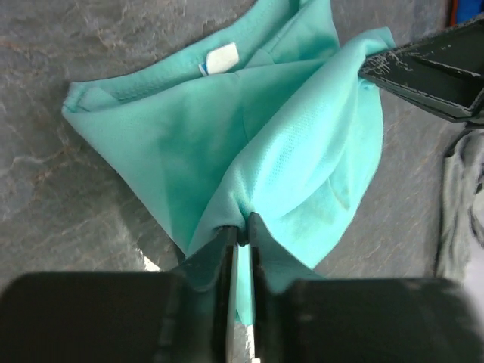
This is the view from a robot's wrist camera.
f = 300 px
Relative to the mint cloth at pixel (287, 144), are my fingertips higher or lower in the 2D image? Lower
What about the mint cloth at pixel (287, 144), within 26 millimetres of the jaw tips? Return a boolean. False
